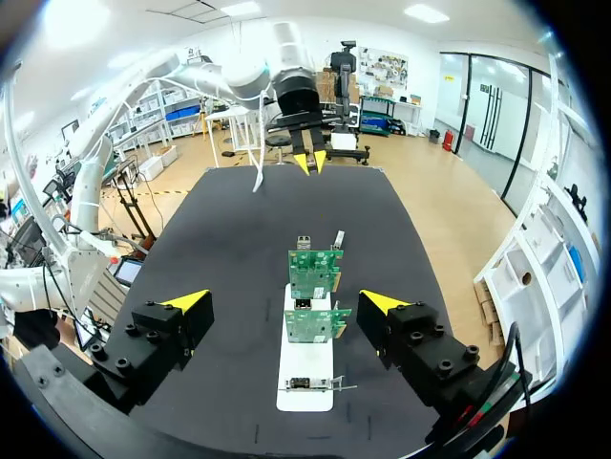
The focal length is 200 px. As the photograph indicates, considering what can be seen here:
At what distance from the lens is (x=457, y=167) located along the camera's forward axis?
8.078ft

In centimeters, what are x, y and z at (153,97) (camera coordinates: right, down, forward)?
(-321.8, -291.5, 314.9)

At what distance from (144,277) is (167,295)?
0.312 feet

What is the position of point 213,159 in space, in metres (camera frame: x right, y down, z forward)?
(-1.150, -0.929, 2.692)

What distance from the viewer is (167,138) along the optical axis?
3.74m

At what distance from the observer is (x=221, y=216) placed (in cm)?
51.6

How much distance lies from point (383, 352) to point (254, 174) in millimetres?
667

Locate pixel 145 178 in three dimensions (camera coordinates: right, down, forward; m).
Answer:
(-2.192, -0.666, 2.386)

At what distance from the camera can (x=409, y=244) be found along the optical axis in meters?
0.42

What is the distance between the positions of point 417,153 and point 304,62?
3343mm

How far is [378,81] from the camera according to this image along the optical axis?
3.11m

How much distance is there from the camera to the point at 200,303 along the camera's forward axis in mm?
91

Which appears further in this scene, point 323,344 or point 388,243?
point 388,243

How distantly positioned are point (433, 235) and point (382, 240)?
143.1 centimetres

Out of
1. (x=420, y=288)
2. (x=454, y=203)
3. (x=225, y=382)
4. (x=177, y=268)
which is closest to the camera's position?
(x=225, y=382)

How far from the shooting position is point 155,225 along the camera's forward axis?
1676 mm

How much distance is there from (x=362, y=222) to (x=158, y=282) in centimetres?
50.3

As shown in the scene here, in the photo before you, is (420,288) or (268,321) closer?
(268,321)

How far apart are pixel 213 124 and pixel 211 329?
4.28 metres

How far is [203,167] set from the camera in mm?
2498

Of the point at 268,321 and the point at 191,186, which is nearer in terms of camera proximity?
the point at 268,321

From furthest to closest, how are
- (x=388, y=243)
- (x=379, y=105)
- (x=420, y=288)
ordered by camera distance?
(x=379, y=105) > (x=388, y=243) > (x=420, y=288)

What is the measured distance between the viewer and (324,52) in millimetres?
2701
